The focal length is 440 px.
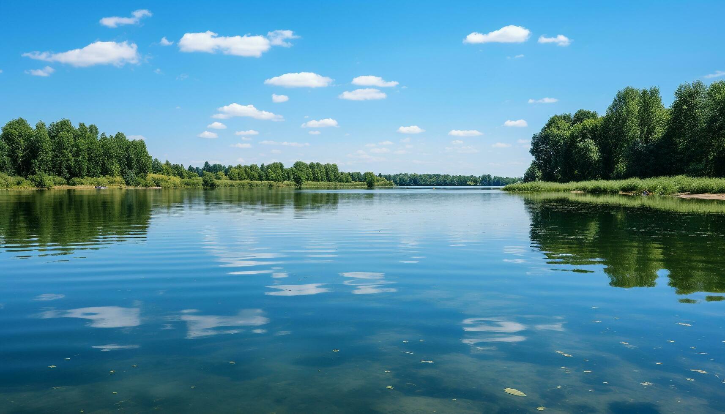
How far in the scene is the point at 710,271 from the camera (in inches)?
526

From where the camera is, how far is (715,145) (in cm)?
7138

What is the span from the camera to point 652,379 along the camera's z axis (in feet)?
19.4

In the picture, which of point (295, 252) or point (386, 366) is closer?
point (386, 366)

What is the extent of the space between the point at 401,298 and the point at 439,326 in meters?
2.19

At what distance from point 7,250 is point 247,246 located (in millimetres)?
9547

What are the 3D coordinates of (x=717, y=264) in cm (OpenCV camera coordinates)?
(1174, 189, 1448)

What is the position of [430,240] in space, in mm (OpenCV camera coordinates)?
(3321, 1630, 21234)

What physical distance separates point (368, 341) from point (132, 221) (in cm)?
2768

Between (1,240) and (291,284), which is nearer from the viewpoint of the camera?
(291,284)

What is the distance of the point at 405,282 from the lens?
12.2 metres

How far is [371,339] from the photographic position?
754 cm

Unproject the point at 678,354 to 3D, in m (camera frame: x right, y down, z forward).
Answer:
(4.92, 2.30, 6.81)

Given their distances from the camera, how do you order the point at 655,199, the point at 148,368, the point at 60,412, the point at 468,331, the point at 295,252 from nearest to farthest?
the point at 60,412
the point at 148,368
the point at 468,331
the point at 295,252
the point at 655,199

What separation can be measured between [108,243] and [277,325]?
1522 cm

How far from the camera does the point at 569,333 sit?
783cm

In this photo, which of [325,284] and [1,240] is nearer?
[325,284]

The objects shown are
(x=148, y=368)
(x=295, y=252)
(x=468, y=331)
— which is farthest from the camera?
(x=295, y=252)

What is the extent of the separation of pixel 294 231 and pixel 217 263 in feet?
31.7

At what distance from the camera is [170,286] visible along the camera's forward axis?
38.5ft

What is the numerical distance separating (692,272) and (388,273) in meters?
9.16

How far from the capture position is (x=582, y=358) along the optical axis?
665 cm

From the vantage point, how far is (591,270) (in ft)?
45.1
